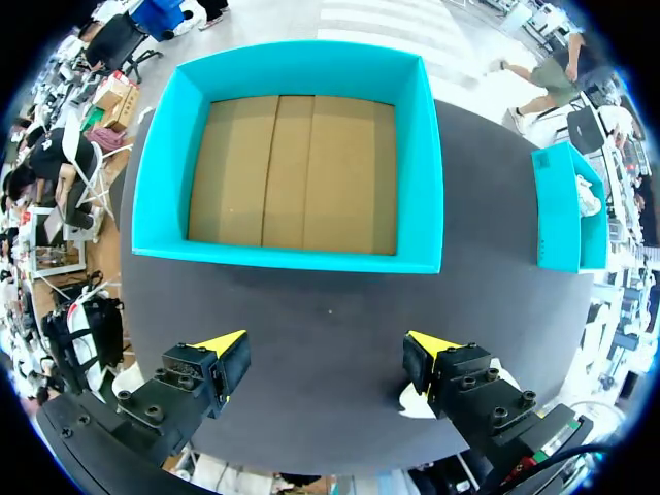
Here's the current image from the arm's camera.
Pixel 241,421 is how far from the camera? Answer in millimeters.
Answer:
362
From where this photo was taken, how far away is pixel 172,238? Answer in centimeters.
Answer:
29.1
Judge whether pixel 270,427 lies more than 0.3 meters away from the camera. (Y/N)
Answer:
Y
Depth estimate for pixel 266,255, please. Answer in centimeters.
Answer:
21.8
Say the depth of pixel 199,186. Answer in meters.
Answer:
0.328
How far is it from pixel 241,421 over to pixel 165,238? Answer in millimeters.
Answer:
423
